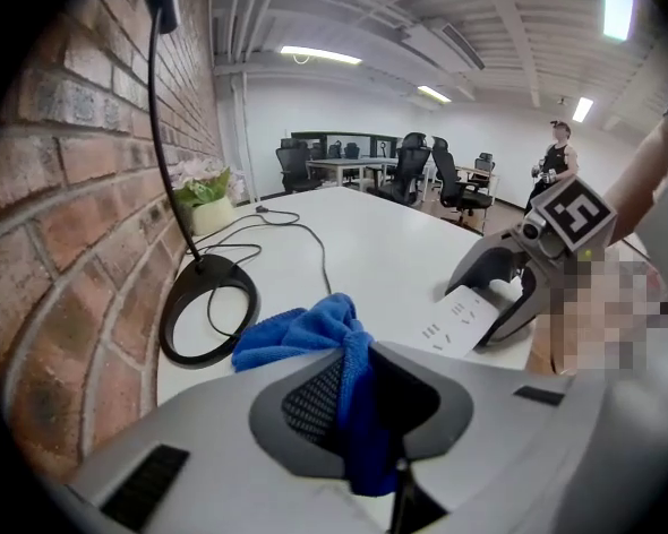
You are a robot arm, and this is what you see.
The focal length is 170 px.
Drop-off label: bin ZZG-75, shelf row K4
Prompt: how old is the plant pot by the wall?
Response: Can't tell the pot's age from a photo.

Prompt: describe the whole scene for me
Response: It's an office-like room with a white table running alongside a brick wall. The near gripper has a blue cloth in its jaws, and another gripper on the right is at a white power strip. Behind the table there are black office chairs, more desks and a person standing on the right.

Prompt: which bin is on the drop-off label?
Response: Bin ZZG-75

Prompt: Let me know the depth of the cloth @ <317, 333>. (Unit: metres) Digits only.
Response: 0.12

Prompt: Where along the depth axis is point <463, 136>, counting from the camera? (Unit: metres) Digits only.
Response: 2.92

Prompt: what's the gap in depth from point <462, 189> to point <303, 169>
(Unit: metres) Digits only.
Response: 1.21

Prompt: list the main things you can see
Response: Table, blue cloth, white power strip, lamp, potted plant, grippers, office chairs, brick wall, person

Prompt: which of point <356, 143> and point <287, 341> does the camera see from farther away
Response: point <356, 143>

